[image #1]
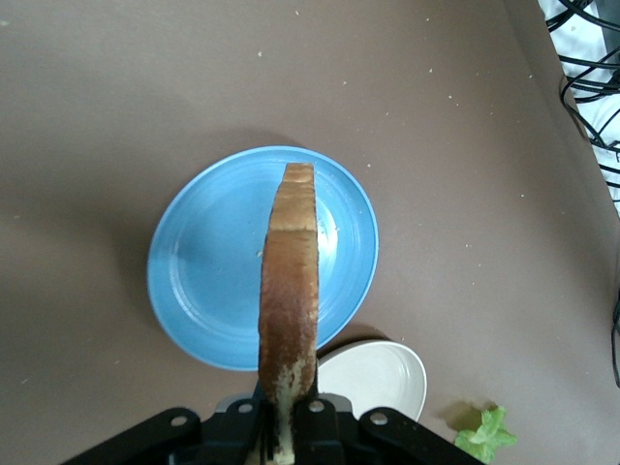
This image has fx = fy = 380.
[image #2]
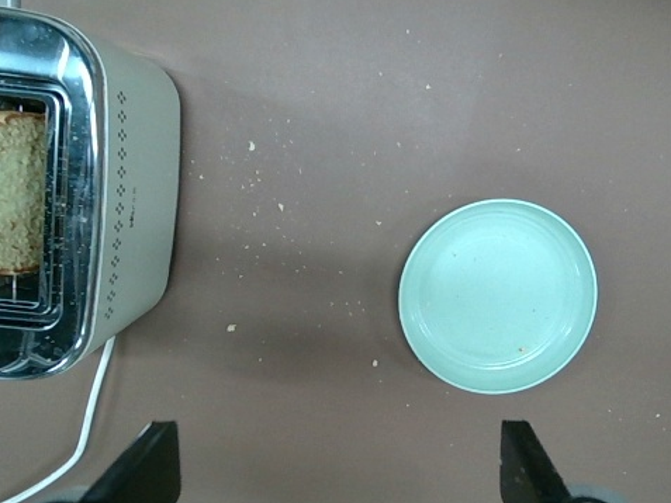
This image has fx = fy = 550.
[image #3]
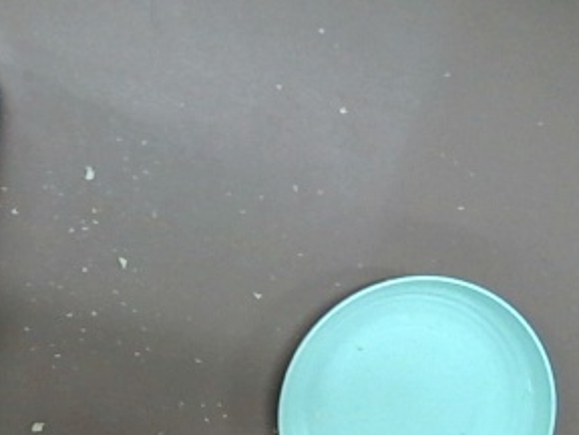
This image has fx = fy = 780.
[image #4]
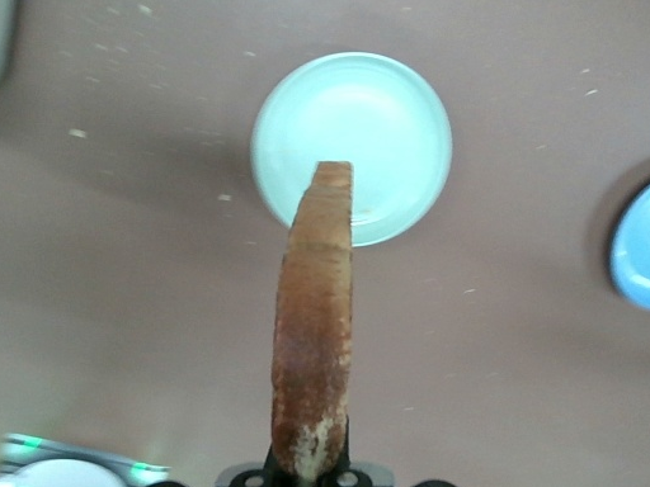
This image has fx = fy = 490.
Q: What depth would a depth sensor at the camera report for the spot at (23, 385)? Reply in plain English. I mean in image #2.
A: The camera sees the spot at (23, 385) at a depth of 58.6 cm.
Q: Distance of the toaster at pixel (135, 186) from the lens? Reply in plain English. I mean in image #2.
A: In camera coordinates, the toaster at pixel (135, 186) has a depth of 42.7 cm.
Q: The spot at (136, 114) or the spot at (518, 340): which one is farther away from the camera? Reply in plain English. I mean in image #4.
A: Of the two, the spot at (136, 114) and the spot at (518, 340), the farther is the spot at (518, 340).
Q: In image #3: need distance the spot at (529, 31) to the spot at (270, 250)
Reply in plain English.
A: Between the spot at (529, 31) and the spot at (270, 250), the distance is 23.6 cm.
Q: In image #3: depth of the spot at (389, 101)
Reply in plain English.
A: The range from the camera to the spot at (389, 101) is 56.6 cm.
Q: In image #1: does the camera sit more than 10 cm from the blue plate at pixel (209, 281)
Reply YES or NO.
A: YES
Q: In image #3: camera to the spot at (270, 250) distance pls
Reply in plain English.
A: Judging by eye, the spot at (270, 250) is 55.6 cm from the camera.
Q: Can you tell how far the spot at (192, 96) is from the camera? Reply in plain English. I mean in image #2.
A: Judging by eye, the spot at (192, 96) is 53.0 cm from the camera.
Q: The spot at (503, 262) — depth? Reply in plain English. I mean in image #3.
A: Along the camera's viewing axis, the spot at (503, 262) is 58.5 cm out.
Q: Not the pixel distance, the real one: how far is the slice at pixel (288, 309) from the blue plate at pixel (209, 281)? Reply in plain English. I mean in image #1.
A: The distance separating the slice at pixel (288, 309) and the blue plate at pixel (209, 281) is roughly 23.0 cm.
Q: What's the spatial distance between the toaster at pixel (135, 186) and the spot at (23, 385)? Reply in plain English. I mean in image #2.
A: A string stretched from the toaster at pixel (135, 186) to the spot at (23, 385) would measure 29.6 cm.
